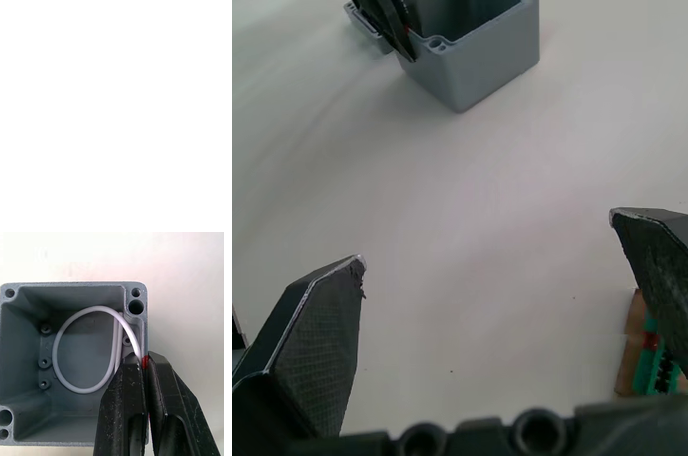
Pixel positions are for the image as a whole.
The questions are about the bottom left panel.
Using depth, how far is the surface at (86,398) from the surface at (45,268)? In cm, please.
9.6 centimeters

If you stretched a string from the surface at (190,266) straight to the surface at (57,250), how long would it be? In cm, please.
9.8 centimeters

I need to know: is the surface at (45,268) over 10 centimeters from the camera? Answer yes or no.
yes

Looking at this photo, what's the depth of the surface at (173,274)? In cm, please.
13.0 centimeters

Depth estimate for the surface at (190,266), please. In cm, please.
13.0 centimeters

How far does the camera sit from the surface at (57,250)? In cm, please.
13.4 centimeters

